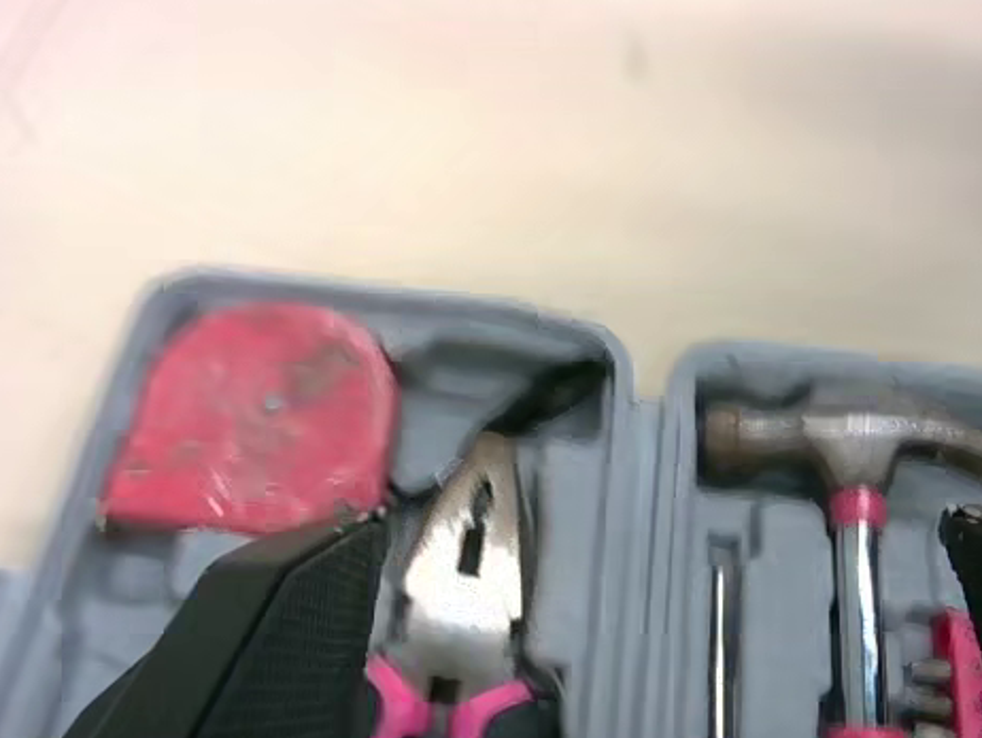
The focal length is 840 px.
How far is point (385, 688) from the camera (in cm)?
16.8
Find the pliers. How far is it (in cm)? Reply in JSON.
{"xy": [455, 592], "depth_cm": 17.6}
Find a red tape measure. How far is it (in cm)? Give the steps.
Position in the image: (245, 422)
Edges: (134, 410), (395, 427)
Apparent size = √((395 − 134)² + (427 − 410)²) = 262 px
True size ≈ 6.0 cm
Distance from the camera = focal length × true size / apparent size = 840 × 6.0 / 262 = 19.2 cm
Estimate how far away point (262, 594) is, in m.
0.069
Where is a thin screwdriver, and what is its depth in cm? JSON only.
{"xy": [715, 653], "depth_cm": 17.6}
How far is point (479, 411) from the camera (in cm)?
21.0
